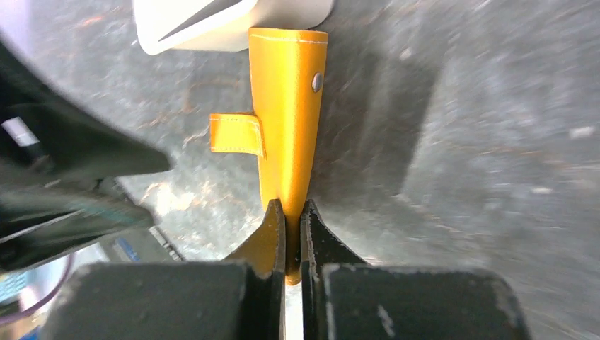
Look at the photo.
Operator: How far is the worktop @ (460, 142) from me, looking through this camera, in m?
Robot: The camera is 0.129 m from the worktop @ (460, 142).
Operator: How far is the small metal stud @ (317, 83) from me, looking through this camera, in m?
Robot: The camera is 0.103 m from the small metal stud @ (317, 83).
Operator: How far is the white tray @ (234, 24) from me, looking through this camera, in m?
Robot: The camera is 0.133 m from the white tray @ (234, 24).
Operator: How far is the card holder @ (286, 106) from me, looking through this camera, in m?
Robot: The camera is 0.105 m from the card holder @ (286, 106).
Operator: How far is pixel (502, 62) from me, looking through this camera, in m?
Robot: The camera is 0.116 m from pixel (502, 62).
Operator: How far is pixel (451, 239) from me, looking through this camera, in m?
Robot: The camera is 0.136 m from pixel (451, 239).
